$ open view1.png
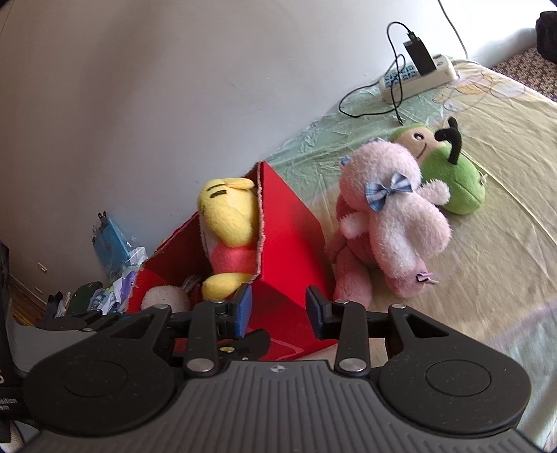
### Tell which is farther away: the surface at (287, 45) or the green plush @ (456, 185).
The surface at (287, 45)

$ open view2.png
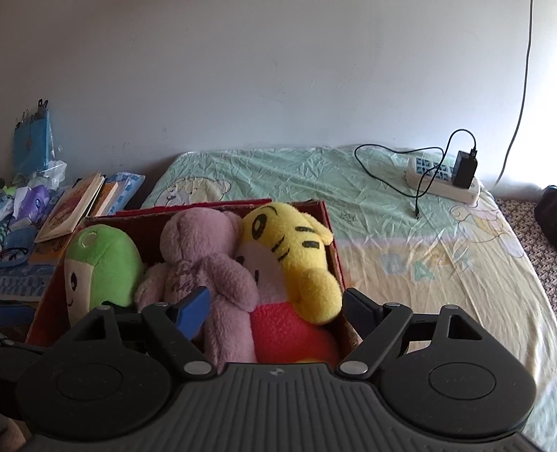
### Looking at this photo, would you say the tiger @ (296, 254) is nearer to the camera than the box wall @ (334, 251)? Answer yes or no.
Yes

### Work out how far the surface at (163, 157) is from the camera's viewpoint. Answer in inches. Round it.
26 inches

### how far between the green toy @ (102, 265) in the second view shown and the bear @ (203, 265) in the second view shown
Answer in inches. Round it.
3 inches

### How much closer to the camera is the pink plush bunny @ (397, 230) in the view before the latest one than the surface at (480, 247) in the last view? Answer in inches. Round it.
7 inches

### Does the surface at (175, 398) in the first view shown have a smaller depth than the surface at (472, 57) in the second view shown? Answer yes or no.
Yes

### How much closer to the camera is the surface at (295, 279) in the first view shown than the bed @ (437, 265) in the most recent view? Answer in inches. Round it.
6 inches

